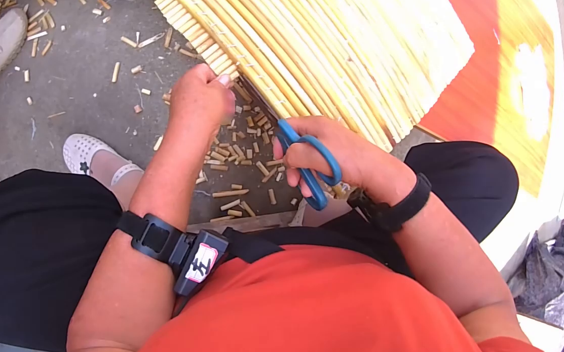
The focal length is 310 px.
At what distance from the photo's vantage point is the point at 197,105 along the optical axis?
0.287m

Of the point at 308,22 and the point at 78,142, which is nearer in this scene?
the point at 308,22

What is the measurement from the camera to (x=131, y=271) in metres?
0.244

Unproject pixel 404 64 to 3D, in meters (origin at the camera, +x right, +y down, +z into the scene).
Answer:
(0.186, -0.159, 0.414)

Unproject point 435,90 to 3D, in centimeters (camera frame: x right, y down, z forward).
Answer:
(25.3, -13.3, 44.5)

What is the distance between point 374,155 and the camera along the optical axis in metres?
0.292

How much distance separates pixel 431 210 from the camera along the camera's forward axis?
0.287 metres

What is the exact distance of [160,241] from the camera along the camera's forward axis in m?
0.259

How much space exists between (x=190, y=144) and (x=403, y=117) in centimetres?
30.6

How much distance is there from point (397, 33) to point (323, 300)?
1.243 ft

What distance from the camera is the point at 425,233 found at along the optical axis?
0.939ft

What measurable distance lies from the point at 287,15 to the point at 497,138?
51.7 centimetres

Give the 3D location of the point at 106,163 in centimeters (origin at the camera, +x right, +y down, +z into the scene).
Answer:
(-31.7, -2.2, 50.2)

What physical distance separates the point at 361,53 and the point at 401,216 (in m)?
0.221

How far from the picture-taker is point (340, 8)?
1.206 ft

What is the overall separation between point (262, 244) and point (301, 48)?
238 millimetres

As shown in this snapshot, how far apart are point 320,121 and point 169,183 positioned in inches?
6.38

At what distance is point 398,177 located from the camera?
0.947 ft

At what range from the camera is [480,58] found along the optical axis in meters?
0.503
